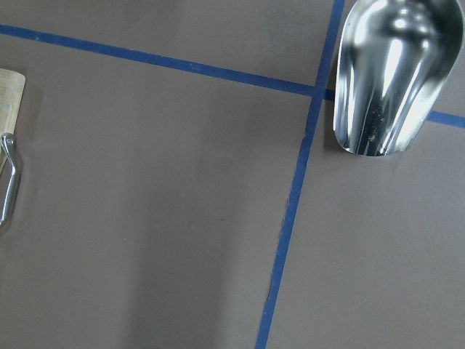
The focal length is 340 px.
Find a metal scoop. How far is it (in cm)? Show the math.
Position in the image: (396, 73)
Edge pixels: (336, 72), (446, 80)
Size in the image = √((446 - 336)² + (80 - 72)²) = 110 px
True size ≈ 9.1 cm
Distance = focal length × true size / size in the image = 340 × 9.1 / 110 = 28.1 cm
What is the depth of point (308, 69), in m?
0.320
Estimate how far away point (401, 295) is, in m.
0.310
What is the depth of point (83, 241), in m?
0.332
